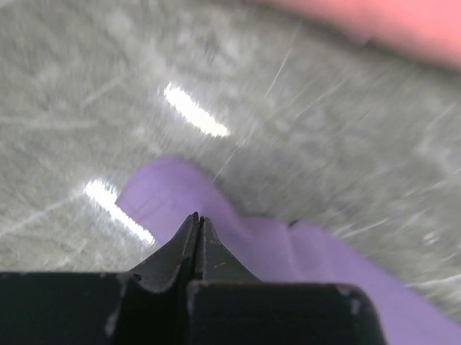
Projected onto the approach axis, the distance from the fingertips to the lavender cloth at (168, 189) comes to 0.037 m.
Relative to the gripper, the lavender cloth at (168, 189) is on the left.
